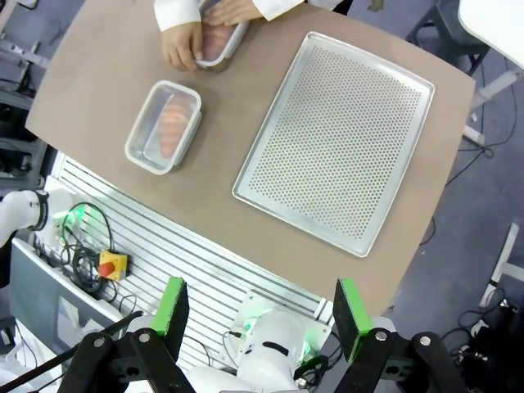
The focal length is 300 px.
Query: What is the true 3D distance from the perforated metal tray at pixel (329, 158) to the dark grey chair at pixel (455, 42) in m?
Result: 0.972 m
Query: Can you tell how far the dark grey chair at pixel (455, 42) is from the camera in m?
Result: 0.940 m
